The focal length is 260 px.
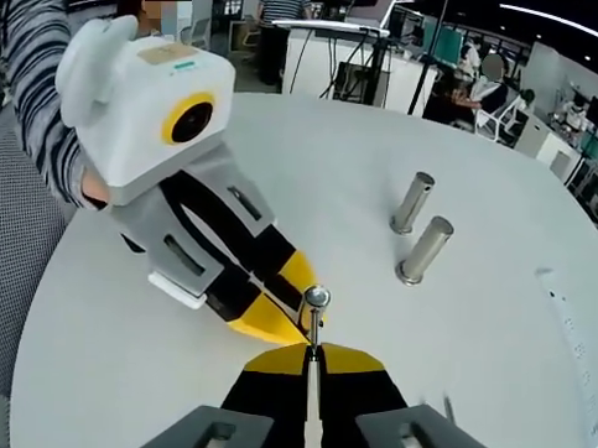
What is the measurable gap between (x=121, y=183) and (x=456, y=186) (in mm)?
403

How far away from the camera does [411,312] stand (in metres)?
0.191

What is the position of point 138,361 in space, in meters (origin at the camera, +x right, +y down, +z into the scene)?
(-0.110, 0.093, 0.135)

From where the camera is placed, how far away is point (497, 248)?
10.24 inches

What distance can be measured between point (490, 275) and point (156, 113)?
317 mm

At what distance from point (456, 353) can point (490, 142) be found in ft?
2.138

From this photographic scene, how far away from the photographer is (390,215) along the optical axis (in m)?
0.271

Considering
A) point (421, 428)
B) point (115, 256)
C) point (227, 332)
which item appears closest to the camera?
point (421, 428)

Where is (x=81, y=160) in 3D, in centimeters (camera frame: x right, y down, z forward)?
(-11.8, -3.5, 10.2)

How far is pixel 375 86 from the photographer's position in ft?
2.387

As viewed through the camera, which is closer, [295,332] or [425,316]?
[295,332]

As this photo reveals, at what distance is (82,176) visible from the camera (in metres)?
0.108

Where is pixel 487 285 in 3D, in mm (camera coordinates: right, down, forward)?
(197, 63, 217)

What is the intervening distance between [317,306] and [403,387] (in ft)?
0.336

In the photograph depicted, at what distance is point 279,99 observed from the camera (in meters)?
0.477

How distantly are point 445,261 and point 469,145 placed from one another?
41.7 cm

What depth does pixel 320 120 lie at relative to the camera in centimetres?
42.2

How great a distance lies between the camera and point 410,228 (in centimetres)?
25.0

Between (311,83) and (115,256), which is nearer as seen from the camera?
(115,256)

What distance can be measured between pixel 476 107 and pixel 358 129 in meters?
2.121

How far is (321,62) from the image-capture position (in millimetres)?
1646

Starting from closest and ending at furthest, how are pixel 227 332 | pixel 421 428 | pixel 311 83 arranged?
1. pixel 421 428
2. pixel 227 332
3. pixel 311 83

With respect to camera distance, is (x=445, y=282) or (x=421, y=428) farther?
(x=445, y=282)
